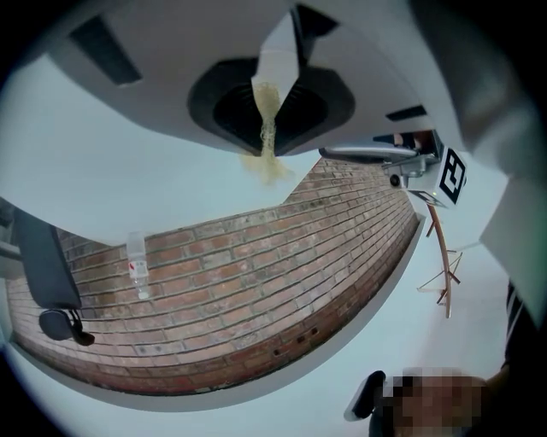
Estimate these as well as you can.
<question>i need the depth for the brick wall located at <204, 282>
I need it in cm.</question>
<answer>41.4</answer>
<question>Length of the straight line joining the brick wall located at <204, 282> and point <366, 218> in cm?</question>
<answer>105.3</answer>
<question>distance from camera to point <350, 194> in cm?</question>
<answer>82.3</answer>
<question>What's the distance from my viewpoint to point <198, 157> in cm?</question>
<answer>20.9</answer>
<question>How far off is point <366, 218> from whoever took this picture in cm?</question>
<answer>80.0</answer>
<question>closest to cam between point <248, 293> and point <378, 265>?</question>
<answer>point <248, 293></answer>
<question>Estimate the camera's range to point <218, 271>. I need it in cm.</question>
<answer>44.3</answer>
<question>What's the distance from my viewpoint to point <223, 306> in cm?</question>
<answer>40.6</answer>
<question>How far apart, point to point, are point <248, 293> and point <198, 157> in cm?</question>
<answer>46.6</answer>
